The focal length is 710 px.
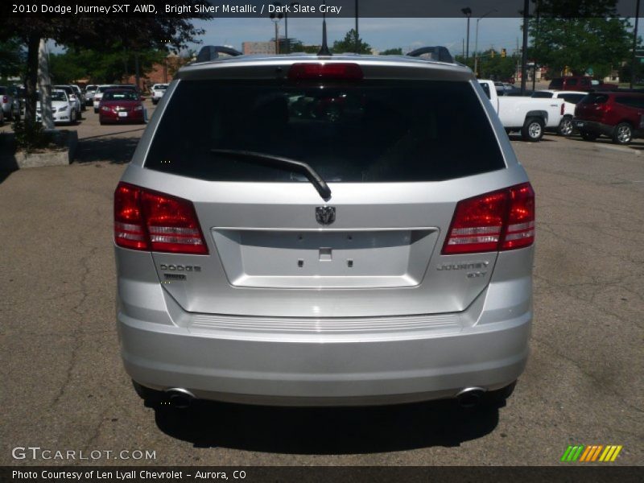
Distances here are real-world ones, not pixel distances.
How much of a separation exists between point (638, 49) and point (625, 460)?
231 ft

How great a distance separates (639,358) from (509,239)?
2243mm

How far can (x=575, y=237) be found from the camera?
8523 millimetres

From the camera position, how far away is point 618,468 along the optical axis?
3469 mm

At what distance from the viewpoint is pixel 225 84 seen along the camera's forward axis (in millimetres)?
3250

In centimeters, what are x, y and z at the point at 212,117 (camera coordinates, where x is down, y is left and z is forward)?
(-56, 49, 319)

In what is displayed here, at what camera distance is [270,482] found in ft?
11.0

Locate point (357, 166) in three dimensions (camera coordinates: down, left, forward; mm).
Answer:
(-327, -156, 3080)

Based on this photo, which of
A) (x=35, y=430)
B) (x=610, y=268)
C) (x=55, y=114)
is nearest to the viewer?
(x=35, y=430)

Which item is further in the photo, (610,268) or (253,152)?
(610,268)

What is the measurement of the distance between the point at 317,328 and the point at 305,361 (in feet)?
0.49

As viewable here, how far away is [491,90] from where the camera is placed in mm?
20969

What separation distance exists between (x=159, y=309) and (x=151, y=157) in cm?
69

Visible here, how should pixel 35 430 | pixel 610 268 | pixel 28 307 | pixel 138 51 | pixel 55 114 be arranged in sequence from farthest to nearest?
pixel 55 114 → pixel 138 51 → pixel 610 268 → pixel 28 307 → pixel 35 430

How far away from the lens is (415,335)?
302 centimetres

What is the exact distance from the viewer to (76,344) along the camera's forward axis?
5066mm

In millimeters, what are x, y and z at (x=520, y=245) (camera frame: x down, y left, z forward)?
(16, -899, 3213)

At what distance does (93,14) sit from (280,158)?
1288 cm

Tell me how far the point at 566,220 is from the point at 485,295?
6931 mm

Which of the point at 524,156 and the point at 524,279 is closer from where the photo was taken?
the point at 524,279

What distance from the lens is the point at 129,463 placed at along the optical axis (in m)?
3.52

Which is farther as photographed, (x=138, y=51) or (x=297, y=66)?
(x=138, y=51)

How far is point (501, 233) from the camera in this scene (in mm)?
3154
